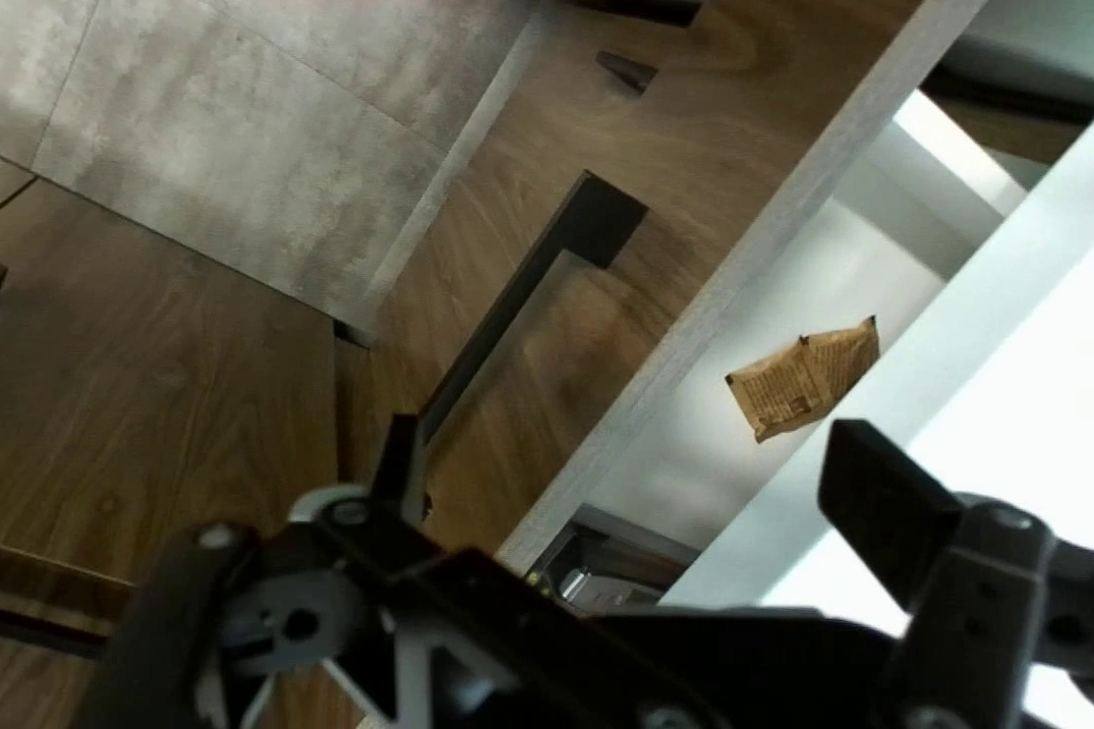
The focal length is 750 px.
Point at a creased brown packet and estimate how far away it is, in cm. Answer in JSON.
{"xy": [805, 380], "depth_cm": 43.0}
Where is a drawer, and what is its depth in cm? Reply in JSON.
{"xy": [725, 290], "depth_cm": 27.9}
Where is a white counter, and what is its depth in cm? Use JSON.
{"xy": [1044, 404], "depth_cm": 26.8}
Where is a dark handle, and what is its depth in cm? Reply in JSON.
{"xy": [527, 281], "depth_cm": 34.3}
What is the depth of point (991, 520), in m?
0.115
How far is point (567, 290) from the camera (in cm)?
36.9
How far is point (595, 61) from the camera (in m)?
0.736
